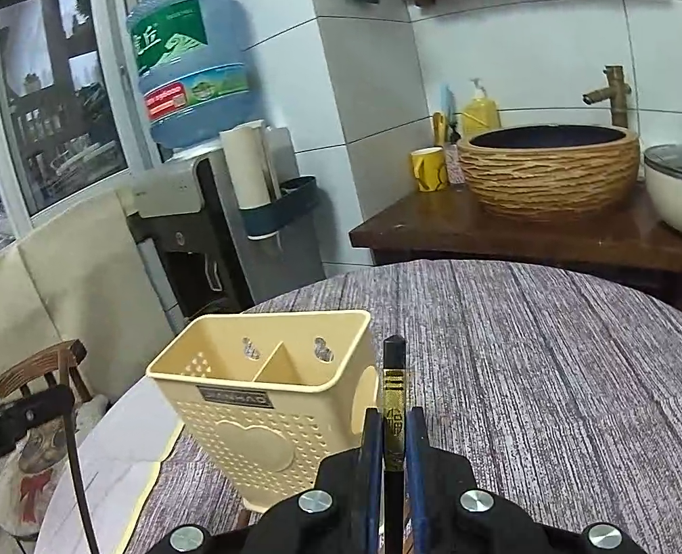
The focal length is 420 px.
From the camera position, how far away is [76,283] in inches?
35.26

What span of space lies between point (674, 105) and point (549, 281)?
2.284ft

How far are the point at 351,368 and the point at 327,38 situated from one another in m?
0.82

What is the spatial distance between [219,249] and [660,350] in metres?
0.80

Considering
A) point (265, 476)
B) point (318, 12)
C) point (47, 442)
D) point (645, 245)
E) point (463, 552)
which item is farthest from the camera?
point (318, 12)

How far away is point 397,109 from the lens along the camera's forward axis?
1.02 metres

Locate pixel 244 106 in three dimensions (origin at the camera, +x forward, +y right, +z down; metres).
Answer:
(0.907, -0.234, -0.401)

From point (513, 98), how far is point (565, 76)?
0.527ft

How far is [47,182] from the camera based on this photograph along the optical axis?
2.832ft

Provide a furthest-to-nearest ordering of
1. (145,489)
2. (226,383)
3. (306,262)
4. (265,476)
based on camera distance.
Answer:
(306,262) > (145,489) > (265,476) > (226,383)

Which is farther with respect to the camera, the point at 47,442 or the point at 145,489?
the point at 47,442

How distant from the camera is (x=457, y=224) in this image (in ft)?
2.59

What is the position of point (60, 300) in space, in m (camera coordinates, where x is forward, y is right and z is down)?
(0.860, -0.698, 0.040)

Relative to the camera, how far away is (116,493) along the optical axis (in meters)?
0.35

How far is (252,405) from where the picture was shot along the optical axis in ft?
0.73

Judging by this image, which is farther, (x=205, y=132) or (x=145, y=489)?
(x=205, y=132)

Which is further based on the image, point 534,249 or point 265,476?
point 534,249

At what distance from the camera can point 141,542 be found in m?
0.29

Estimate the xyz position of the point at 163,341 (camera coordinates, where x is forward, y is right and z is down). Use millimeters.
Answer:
(1096, -507, 172)

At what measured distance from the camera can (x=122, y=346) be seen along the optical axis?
3.265ft

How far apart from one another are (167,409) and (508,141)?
0.89m

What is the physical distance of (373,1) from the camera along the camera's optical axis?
2.822 feet

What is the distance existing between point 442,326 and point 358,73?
68.1cm
